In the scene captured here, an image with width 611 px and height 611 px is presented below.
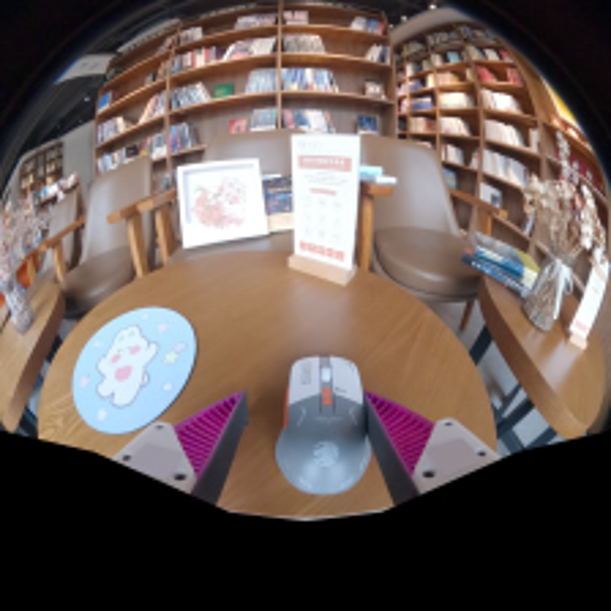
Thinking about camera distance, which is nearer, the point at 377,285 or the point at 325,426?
the point at 325,426

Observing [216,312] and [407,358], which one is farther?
[216,312]

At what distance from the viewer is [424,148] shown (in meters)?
0.830

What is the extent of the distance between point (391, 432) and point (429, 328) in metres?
0.215

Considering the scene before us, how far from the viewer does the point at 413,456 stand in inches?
2.95

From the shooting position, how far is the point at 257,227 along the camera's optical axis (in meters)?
0.750

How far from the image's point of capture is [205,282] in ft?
1.186

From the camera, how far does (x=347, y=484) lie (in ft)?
0.404

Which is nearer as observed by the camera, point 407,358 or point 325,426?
point 325,426

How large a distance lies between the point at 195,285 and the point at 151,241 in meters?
0.667

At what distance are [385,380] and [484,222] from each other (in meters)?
0.976

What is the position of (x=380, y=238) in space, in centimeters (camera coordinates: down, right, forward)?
(-22.8, 25.8, 77.8)

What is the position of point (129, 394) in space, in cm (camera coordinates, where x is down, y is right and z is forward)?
(9.5, -18.8, 18.7)

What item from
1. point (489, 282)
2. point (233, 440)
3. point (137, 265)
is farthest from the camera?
point (137, 265)

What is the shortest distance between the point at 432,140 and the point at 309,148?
3.294 meters

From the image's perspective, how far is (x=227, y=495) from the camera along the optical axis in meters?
0.128

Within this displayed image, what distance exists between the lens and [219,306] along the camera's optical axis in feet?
1.019

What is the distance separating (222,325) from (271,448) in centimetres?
16.5

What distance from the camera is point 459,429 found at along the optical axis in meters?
0.085

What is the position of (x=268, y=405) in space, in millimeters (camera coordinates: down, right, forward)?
(90, -33, 200)

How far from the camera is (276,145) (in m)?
0.794

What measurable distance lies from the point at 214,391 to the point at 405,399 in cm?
18.3

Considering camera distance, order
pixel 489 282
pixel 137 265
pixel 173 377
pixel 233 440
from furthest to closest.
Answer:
pixel 137 265 > pixel 489 282 > pixel 173 377 > pixel 233 440
